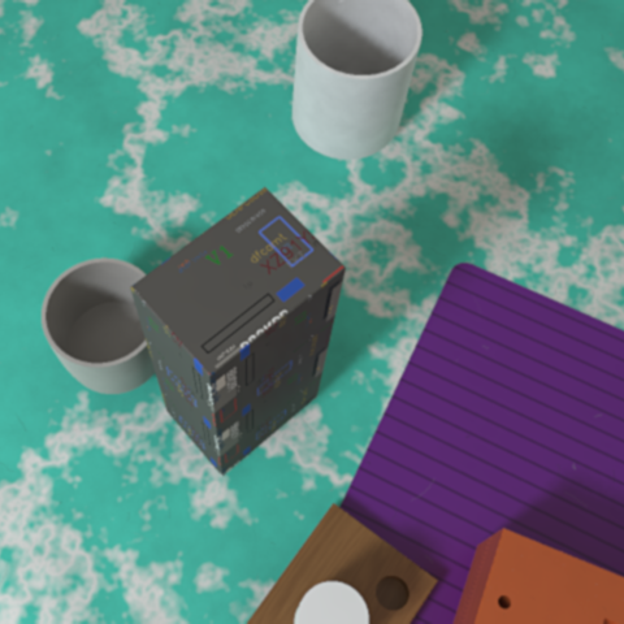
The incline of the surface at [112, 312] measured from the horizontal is 0 degrees.
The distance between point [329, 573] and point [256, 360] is 20 cm.
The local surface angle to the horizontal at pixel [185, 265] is 0 degrees.
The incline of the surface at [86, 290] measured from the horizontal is 87 degrees.
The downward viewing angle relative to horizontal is 66 degrees.
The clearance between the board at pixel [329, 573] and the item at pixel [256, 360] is 6 cm.
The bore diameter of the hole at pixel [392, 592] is 2 cm.
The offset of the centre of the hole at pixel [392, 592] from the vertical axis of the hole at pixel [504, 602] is 6 cm.
